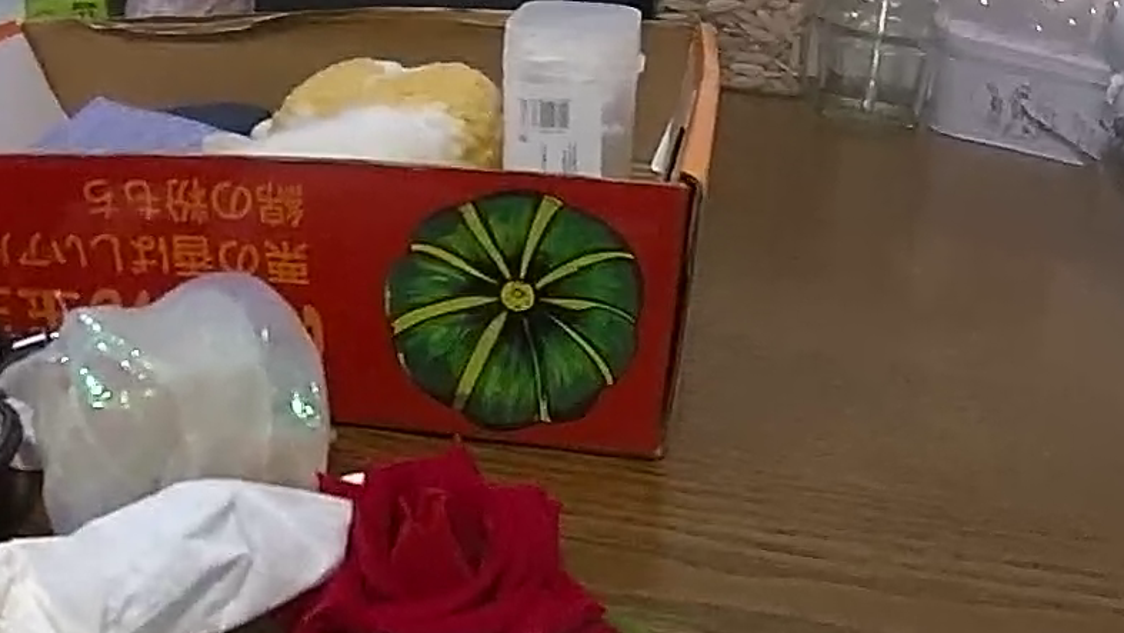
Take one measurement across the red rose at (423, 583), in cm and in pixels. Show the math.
True size ≈ 5.1 cm
Edges: (288, 624), (561, 542)
Apparent size = √((561 − 288)² + (624 − 542)²) = 285 px
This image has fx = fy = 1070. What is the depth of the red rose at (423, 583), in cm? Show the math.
Depth = focal length × true size / apparent size = 1070 × 5.1 / 285 = 19.1 cm
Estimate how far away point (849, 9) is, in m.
0.581
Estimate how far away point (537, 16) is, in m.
0.344
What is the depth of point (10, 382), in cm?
19.5
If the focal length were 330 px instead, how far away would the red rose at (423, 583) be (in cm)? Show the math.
Depth = focal length × true size / apparent size = 330 × 5.1 / 285 = 5.9 cm
